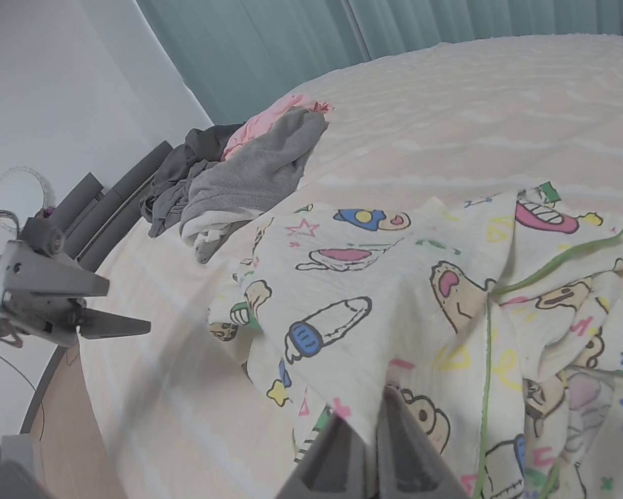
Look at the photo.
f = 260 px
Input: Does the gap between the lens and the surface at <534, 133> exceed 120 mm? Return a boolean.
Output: True
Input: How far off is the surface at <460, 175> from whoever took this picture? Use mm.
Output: I'd say 236 mm.
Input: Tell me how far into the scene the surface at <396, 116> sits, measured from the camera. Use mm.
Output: It's about 420 mm away.
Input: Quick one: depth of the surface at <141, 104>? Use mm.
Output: The depth is 1881 mm.
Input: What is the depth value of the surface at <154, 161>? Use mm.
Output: Approximately 2041 mm.
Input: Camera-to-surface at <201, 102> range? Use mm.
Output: Close to 2178 mm.
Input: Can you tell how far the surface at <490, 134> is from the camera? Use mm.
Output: 256 mm or so.
